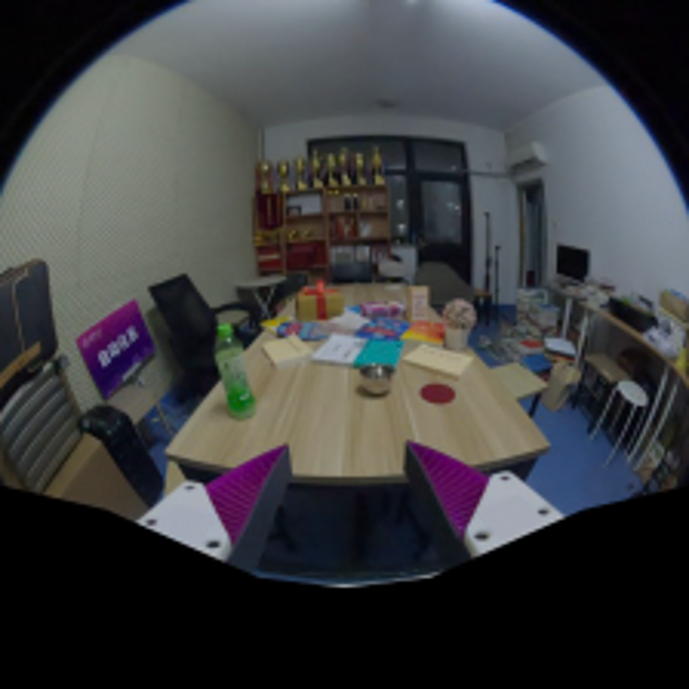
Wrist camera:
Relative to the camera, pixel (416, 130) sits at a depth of 2773 millimeters.
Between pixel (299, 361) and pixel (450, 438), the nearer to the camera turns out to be pixel (450, 438).
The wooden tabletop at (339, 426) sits 561 millimeters from the camera.
